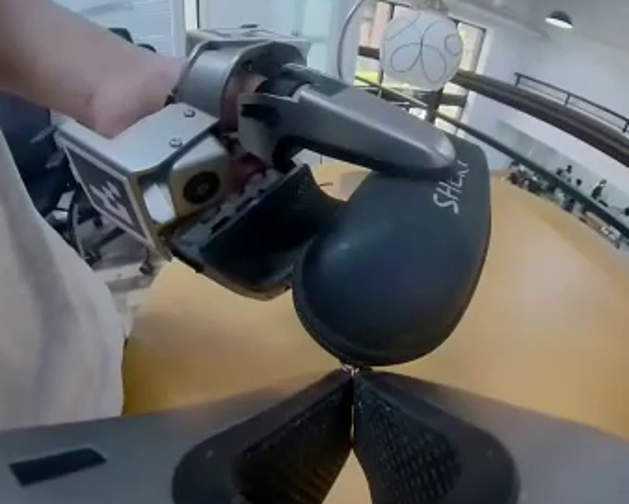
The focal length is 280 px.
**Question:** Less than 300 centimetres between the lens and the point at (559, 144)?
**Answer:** no

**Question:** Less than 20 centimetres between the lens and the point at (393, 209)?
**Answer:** yes

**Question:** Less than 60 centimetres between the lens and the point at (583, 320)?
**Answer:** yes

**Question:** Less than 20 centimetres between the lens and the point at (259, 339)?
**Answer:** no

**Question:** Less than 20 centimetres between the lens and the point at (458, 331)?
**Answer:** no

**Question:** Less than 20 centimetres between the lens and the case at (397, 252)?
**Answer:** yes

